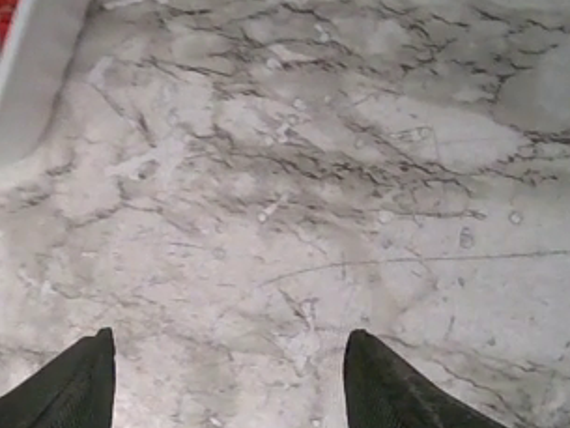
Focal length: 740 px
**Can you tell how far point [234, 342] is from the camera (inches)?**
That's 13.6 in.

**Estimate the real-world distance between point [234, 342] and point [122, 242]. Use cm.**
Around 7.6 cm, point to point.

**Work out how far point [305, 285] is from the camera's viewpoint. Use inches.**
Roughly 13.4 in.

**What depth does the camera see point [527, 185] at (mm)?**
Depth: 320 mm.

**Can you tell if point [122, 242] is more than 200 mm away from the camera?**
yep

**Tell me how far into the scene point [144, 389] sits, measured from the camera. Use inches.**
14.0 in or so.

